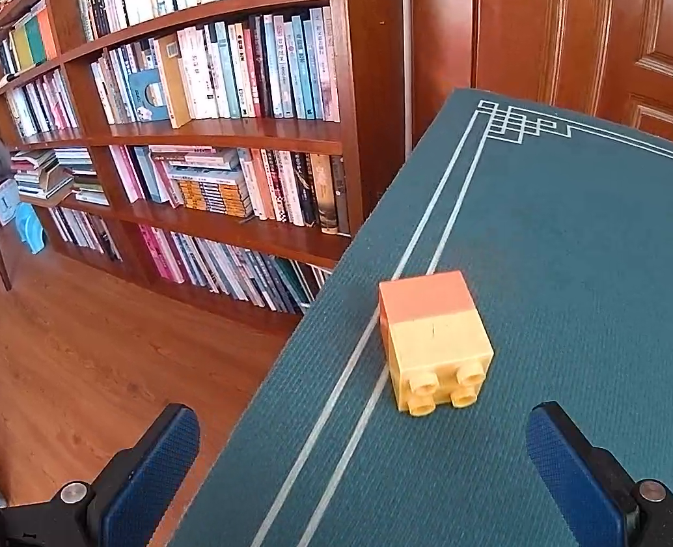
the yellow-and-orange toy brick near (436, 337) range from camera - 13 cm
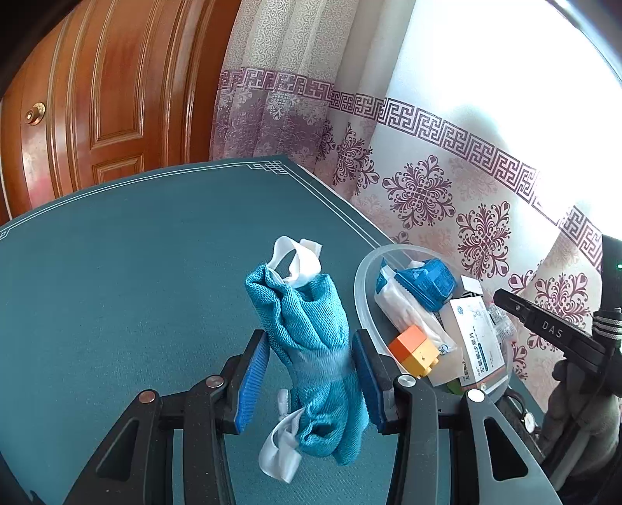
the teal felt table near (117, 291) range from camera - 18 cm
